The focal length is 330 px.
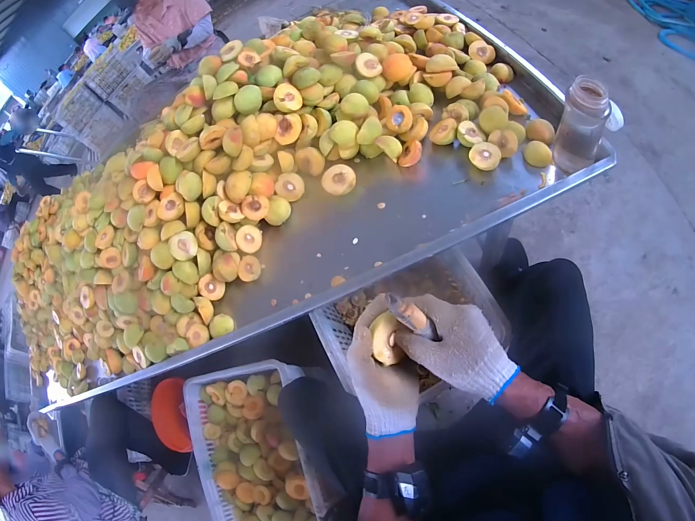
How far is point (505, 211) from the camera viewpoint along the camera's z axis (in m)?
0.482

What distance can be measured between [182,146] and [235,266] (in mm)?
294

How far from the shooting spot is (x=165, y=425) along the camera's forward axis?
0.867m

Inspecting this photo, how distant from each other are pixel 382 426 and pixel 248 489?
0.647m

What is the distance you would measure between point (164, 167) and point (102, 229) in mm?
267

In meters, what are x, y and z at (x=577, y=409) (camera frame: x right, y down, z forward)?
(0.266, 0.176, 0.278)

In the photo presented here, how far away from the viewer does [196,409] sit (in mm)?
774

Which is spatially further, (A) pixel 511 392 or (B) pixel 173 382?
(B) pixel 173 382

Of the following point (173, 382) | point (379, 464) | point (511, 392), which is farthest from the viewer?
point (173, 382)

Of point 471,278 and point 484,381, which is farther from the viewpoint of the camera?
point 471,278

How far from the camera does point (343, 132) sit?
62.3 centimetres

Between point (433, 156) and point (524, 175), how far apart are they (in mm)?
199

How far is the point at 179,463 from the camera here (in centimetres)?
98.3

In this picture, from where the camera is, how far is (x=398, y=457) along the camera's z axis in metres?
0.335

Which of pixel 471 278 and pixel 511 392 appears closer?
pixel 511 392

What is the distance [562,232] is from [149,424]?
166.5 cm

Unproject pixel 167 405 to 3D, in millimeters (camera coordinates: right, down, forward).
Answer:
(-612, 485, 890)

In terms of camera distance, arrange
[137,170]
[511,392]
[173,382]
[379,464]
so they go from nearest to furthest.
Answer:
1. [511,392]
2. [379,464]
3. [137,170]
4. [173,382]

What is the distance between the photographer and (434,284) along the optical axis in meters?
0.886

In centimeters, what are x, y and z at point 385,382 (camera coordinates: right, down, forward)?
(4.2, 13.6, 34.1)

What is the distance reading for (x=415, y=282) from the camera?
0.914m

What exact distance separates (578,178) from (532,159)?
0.354 ft

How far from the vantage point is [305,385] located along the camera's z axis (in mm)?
536
